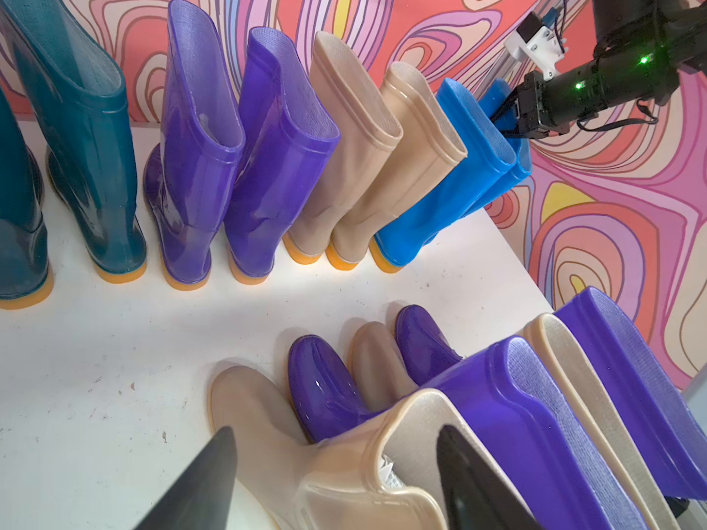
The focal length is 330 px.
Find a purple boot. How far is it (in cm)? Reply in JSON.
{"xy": [190, 172], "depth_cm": 26.5}
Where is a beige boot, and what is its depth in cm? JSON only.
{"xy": [345, 89], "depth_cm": 34.0}
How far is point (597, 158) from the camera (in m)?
0.67
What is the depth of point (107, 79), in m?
0.22
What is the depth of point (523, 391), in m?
0.21
